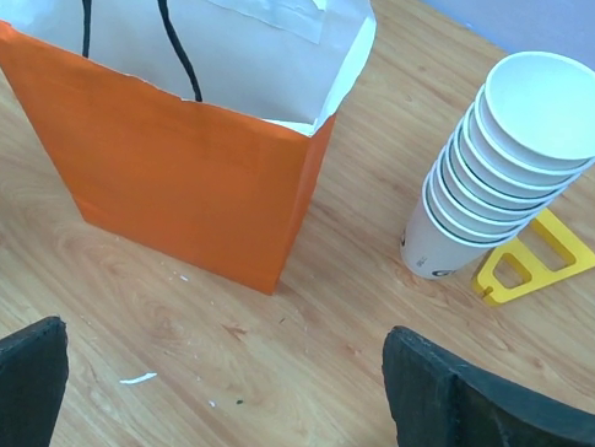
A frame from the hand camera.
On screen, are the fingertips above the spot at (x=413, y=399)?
Yes.
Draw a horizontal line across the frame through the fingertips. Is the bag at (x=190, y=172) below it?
No.
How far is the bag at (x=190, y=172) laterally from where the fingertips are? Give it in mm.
Probably 31 millimetres to the left.
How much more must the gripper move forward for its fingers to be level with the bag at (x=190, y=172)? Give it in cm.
It's 19.2 centimetres.
